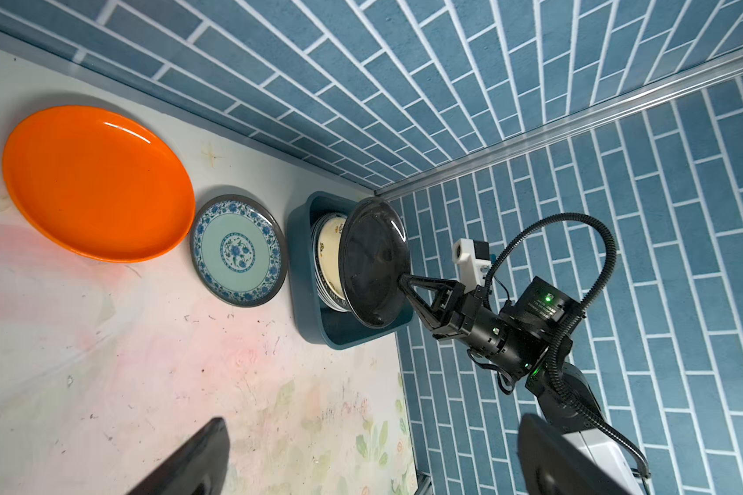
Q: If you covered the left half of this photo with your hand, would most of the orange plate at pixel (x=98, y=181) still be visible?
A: no
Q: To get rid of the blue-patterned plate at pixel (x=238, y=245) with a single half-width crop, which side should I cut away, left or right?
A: left
